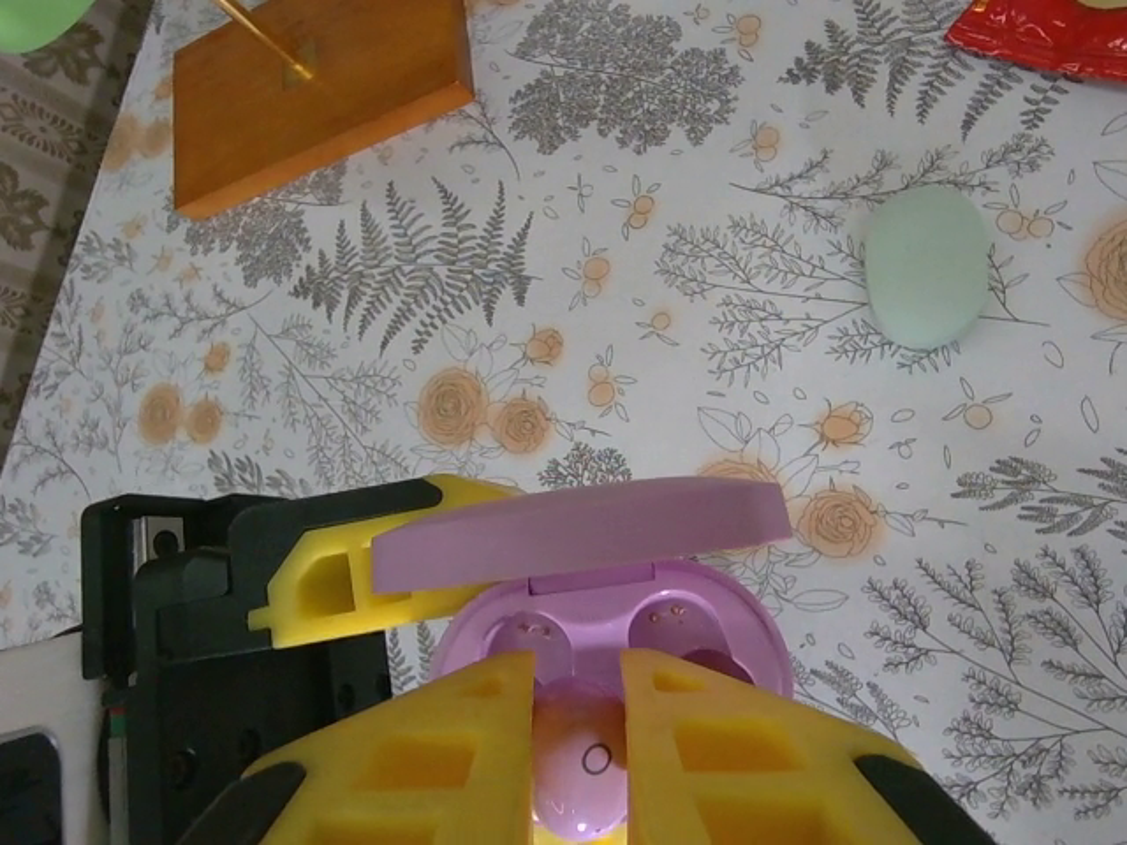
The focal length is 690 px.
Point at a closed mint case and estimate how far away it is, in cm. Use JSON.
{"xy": [930, 264], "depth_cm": 24.9}
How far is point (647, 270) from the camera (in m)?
0.319
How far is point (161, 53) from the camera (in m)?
0.496
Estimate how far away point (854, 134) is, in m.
0.292
